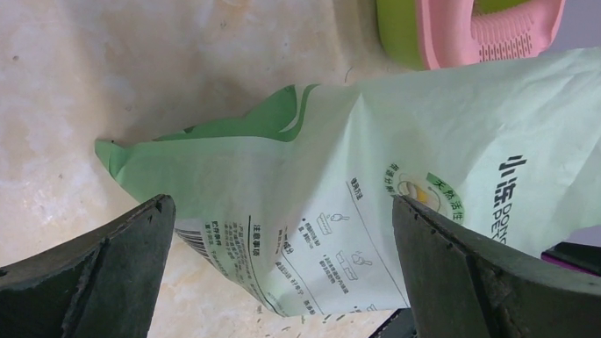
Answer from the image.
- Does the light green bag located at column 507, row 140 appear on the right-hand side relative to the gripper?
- Yep
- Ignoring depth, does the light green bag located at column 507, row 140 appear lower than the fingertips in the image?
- Nope.
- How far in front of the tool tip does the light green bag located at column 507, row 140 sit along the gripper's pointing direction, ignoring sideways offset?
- About 3 centimeters.
